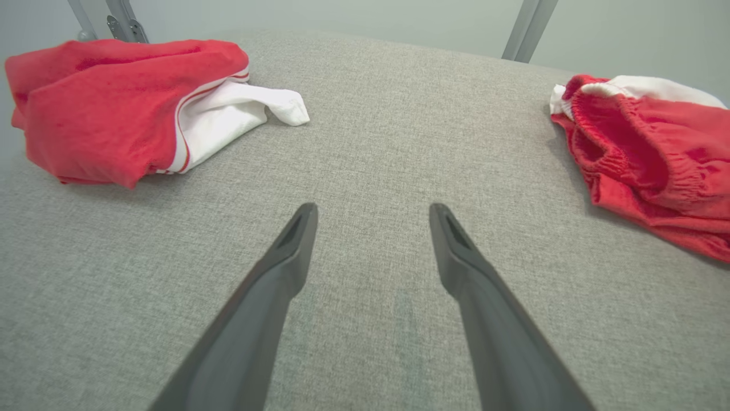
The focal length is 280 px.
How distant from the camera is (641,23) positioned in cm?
54.7

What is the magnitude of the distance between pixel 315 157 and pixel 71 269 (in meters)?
0.149

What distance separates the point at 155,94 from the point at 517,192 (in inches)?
9.07

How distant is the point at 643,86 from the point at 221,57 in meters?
0.299

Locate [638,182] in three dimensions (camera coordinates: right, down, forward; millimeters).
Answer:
(168, -9, 164)

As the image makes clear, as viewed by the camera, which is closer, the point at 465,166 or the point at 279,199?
the point at 279,199

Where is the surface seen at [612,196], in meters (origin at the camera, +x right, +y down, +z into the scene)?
(0.153, -0.001, 0.167)

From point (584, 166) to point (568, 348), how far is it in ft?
0.401

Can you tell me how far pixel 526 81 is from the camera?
0.302 metres

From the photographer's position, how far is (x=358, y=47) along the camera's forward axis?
33.6 cm

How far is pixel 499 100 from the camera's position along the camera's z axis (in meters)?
0.260

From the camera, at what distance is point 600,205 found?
16.8 cm

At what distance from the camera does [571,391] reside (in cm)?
4.9

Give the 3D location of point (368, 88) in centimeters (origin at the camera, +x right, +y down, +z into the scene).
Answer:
(0.4, -10.2, 26.1)

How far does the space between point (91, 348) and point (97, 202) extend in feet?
0.291

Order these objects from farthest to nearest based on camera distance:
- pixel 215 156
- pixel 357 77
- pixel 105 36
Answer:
pixel 105 36
pixel 357 77
pixel 215 156

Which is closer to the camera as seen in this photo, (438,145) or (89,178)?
(89,178)

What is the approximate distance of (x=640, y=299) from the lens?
0.471 ft

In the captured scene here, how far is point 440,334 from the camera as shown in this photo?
131 mm

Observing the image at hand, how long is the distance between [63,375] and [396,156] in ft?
0.688

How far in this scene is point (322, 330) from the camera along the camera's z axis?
0.131 meters

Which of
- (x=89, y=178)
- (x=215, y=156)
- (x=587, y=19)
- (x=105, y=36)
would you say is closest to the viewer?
(x=89, y=178)

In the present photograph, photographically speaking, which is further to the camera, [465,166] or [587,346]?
[465,166]
